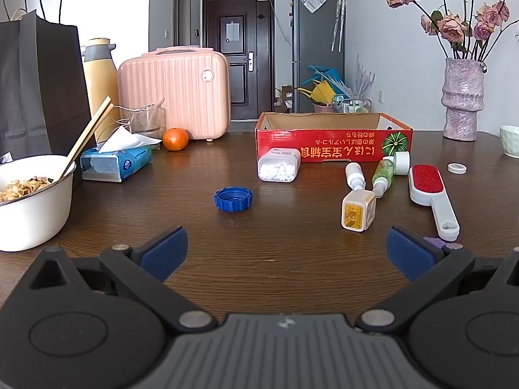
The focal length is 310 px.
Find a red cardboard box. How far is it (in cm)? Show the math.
Position in the image: (334, 141)
Edge pixels: (255, 137), (412, 137)
Span in the image = 412 - 255 = 157 px
True span ≈ 32.5 cm
Distance from the camera = focal length × true span / span in the image = 310 × 32.5 / 157 = 64.2 cm
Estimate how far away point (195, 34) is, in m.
4.371
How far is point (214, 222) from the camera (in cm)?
39.6
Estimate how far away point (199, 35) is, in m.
4.539
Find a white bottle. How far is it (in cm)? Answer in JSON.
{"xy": [354, 175], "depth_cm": 49.6}
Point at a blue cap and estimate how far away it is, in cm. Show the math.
Position in the image: (233, 199)
Edge pixels: (214, 199), (252, 199)
Span in the image = 252 - 214 = 38 px
True span ≈ 5.3 cm
Distance from the camera = focal length × true span / span in the image = 310 × 5.3 / 38 = 43.2 cm
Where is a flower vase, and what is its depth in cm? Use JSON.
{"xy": [462, 99], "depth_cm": 78.1}
